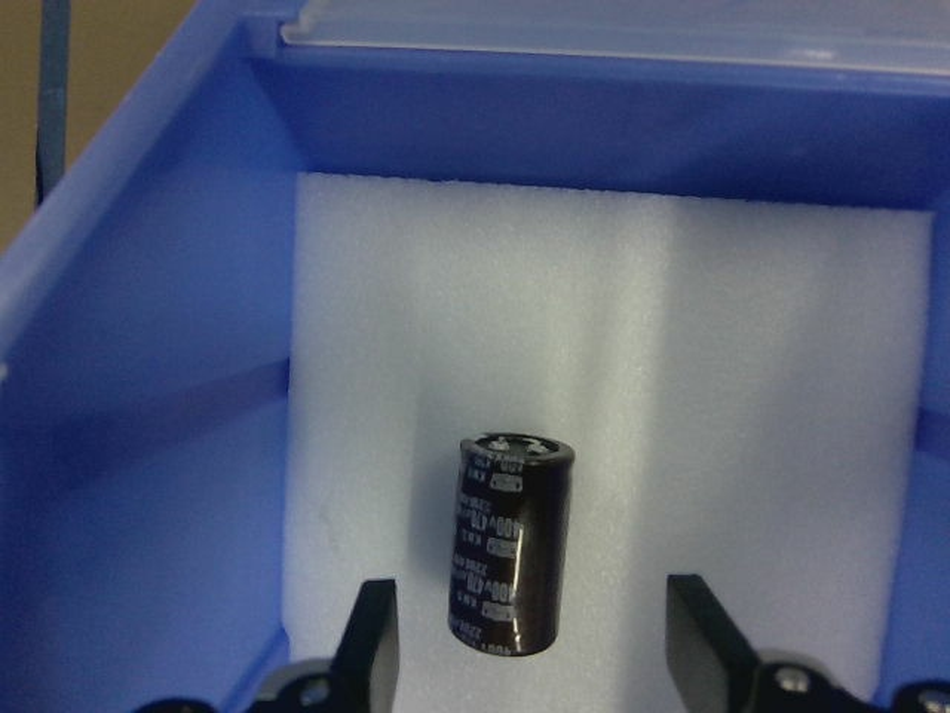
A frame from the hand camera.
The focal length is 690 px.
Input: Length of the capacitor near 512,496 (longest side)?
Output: roughly 5.9 centimeters
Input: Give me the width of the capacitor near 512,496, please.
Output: roughly 3.1 centimeters
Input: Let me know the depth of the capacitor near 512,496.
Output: roughly 17.8 centimeters
